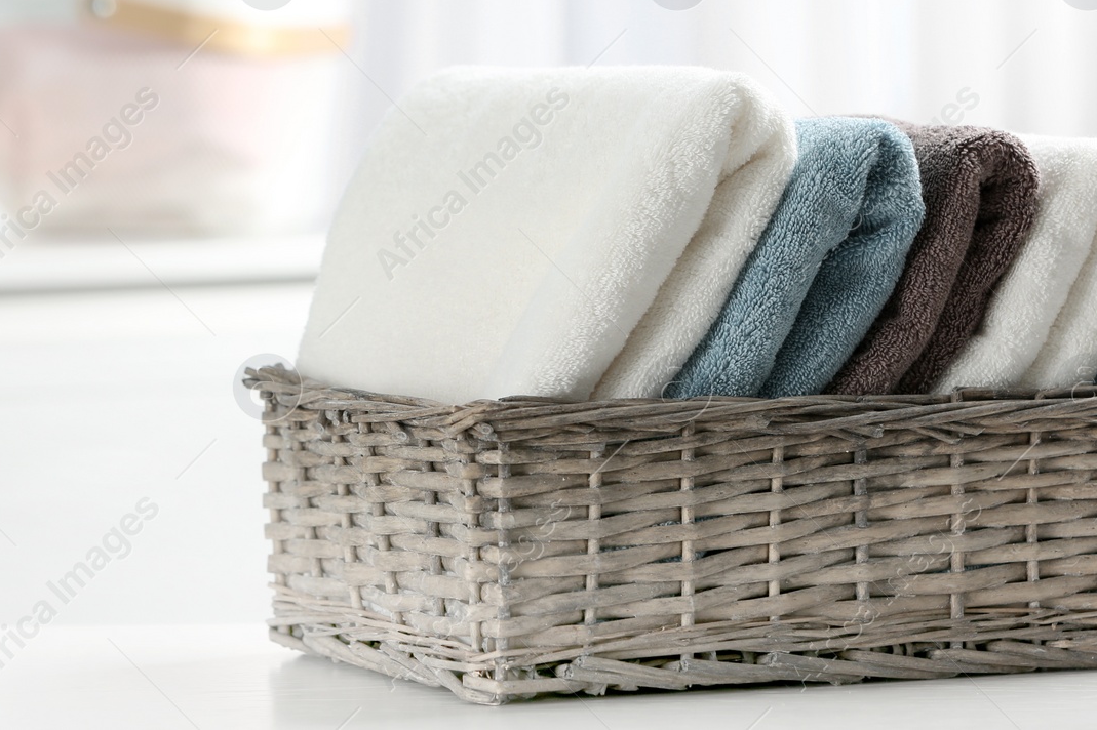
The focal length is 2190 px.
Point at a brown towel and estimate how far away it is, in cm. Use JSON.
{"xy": [948, 254], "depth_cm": 92.2}
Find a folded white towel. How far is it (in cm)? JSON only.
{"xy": [544, 234], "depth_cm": 95.7}
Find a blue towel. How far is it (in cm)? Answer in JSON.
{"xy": [814, 267], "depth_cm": 90.1}
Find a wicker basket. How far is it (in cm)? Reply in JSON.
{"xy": [728, 538], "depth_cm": 91.9}
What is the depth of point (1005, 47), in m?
1.625
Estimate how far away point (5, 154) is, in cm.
146.6
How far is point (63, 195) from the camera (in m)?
1.465
